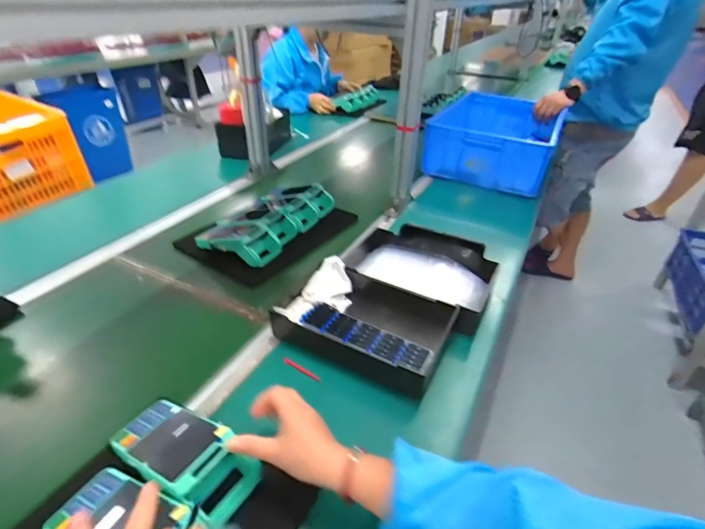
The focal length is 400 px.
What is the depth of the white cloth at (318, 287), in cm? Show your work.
Opposite edges: (278, 313), (338, 256)
Physical size: about 13.9 cm
Size in pixels = sqrt((338 - 278)^2 + (313 - 256)^2) = 83 px
Depth = focal length * physical size / size in pixels = 400 * 13.9 / 83 = 67.0 cm
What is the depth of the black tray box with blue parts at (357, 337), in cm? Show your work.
Opposite edges: (270, 310), (432, 377)
Physical size: about 28.2 cm
Size in pixels = sqrt((432 - 270)^2 + (377 - 310)^2) = 175 px
Depth = focal length * physical size / size in pixels = 400 * 28.2 / 175 = 64.5 cm
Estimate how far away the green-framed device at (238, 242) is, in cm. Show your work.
Opposite edges: (208, 228), (280, 253)
Physical size: about 15.5 cm
Size in pixels = sqrt((280 - 208)^2 + (253 - 228)^2) = 76 px
Depth = focal length * physical size / size in pixels = 400 * 15.5 / 76 = 81.6 cm
